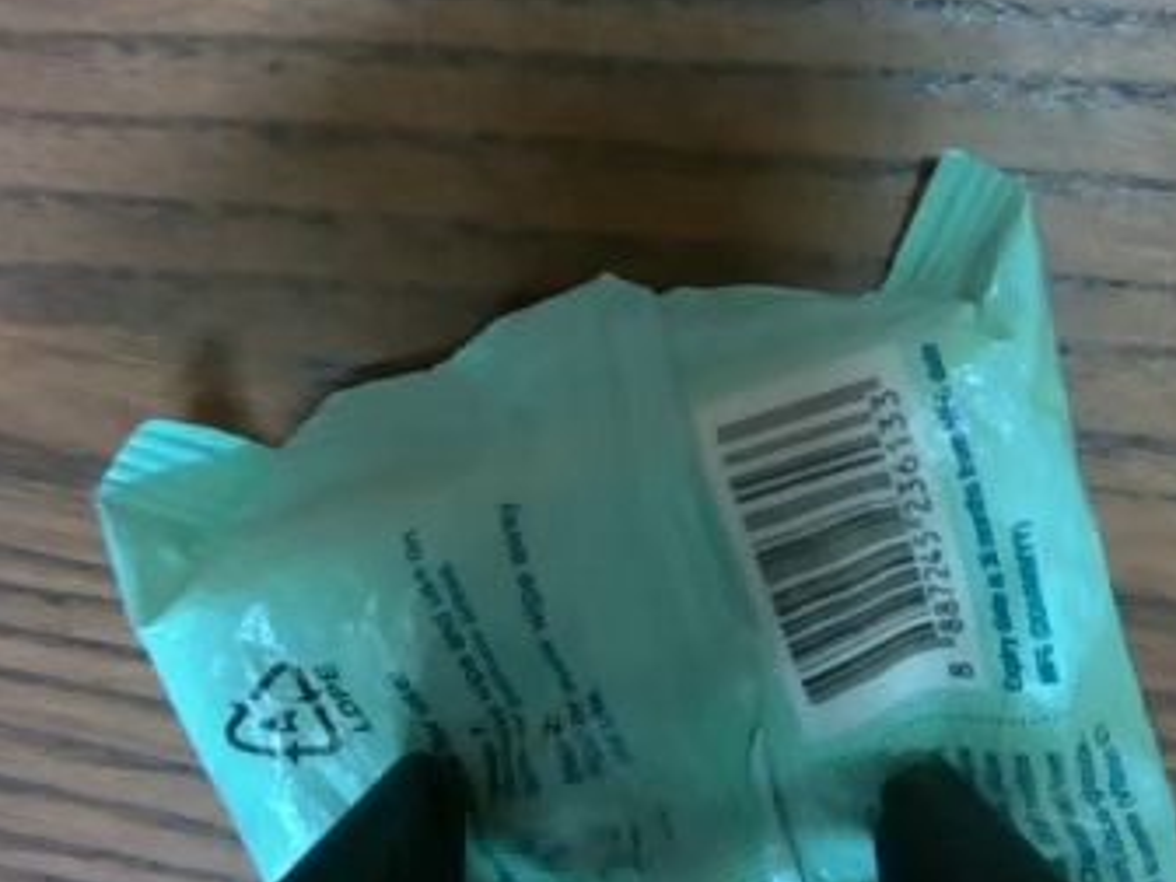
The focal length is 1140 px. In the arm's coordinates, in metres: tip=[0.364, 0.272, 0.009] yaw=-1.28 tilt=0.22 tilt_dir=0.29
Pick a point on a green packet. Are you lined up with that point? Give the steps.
Green packet: at (666, 561)
Going straight down, the gripper lands at: (705, 817)
Offset right in the picture ≈ -0.003 m
Offset up in the picture ≈ 0.023 m
Picture right, in the arm's axes = (cos(yaw), sin(yaw)) = (cos(-1.28), sin(-1.28)) = (0.287, -0.958)
Picture up, in the arm's axes = (-sin(yaw), cos(yaw)) = (0.958, 0.287)
Move = offset right × picture right + offset up × picture up = -0.003 × (0.287, -0.958) + 0.023 × (0.958, 0.287) = (0.021, 0.009) m
Target = tip + move = (0.364, 0.272) + (0.021, 0.009) = (0.385, 0.281) m
Length of the move = √(0.021² + 0.009²) = 0.023 m
Lined up (within 0.02 m)? 0.023 ≥ 0.02, so no
